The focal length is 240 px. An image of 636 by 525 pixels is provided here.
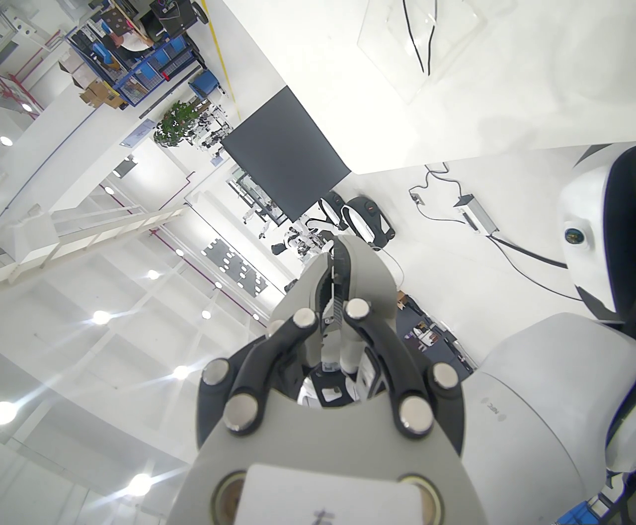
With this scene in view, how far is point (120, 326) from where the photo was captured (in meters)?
3.842

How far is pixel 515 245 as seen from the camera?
147.8 centimetres

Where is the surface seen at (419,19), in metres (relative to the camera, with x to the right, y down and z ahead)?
(0.087, -0.239, 0.227)

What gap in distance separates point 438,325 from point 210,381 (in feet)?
14.294

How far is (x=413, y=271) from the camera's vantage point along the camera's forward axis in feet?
11.039

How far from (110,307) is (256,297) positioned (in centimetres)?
360.3

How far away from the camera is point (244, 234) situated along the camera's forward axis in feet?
20.688

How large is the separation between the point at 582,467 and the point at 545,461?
0.037 metres

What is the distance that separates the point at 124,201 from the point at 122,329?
3.078 m

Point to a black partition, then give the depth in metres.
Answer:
(283,158), 1.733 metres

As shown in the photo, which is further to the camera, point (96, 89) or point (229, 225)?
point (229, 225)

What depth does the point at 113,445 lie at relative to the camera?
2947 mm

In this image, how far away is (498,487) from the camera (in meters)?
0.263

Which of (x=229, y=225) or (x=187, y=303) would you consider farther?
(x=229, y=225)

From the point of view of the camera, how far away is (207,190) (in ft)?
19.129

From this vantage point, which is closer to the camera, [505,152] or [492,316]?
[505,152]

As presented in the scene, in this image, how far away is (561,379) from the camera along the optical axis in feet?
1.042

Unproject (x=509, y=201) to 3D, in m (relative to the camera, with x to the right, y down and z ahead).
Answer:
(0.967, -0.290, 1.299)
